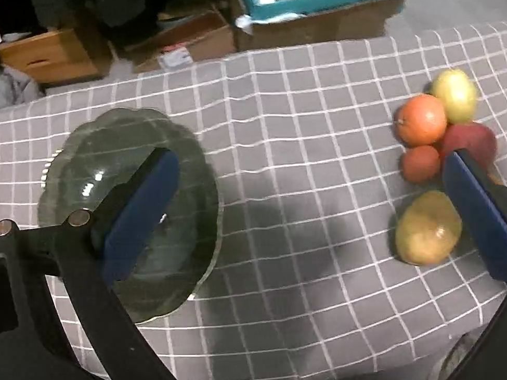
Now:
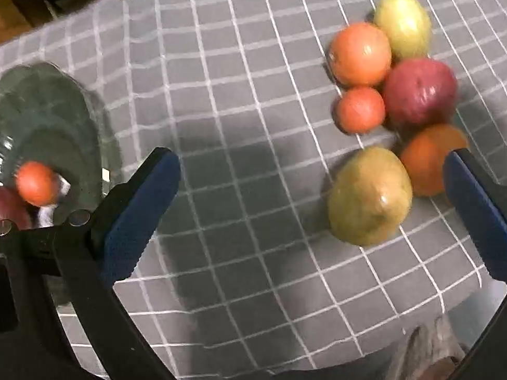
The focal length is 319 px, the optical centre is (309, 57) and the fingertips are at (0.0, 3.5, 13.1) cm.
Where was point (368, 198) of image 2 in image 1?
[426, 230]
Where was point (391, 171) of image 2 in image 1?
[444, 209]
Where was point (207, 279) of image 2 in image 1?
[297, 294]
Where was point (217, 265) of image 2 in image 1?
[304, 283]
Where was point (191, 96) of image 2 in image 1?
[286, 148]
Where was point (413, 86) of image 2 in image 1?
[463, 145]
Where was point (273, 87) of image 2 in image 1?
[351, 144]
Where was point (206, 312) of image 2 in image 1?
[292, 321]
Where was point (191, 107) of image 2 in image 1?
[287, 158]
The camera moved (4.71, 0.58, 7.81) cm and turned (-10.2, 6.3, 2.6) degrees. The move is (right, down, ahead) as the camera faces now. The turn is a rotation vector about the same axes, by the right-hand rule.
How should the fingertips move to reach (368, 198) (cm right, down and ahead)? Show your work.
Match in image 1: (426, 230)
Lens distortion: too large to triangulate
Estimated depth ≈ 20.4 cm
Right of the camera ≈ 4.1 cm
Down from the camera ≈ 9.8 cm
From the fingertips = (right, down, depth) - fingertips = (4.1, 9.8, 20.4) - (0.0, 3.5, 13.1) = (4.1, 6.3, 7.3) cm
Between the fingers? no
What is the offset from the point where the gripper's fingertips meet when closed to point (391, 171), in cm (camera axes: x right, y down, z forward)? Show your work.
Match in image 1: (444, 209)
Lens distortion: too large to triangulate
Estimated depth ≈ 21.9 cm
Right of the camera ≈ 6.0 cm
Down from the camera ≈ 8.4 cm
From the fingertips = (right, down, depth) - fingertips = (6.0, 8.4, 21.9) - (0.0, 3.5, 13.1) = (6.0, 4.9, 8.8) cm
Between the fingers? no
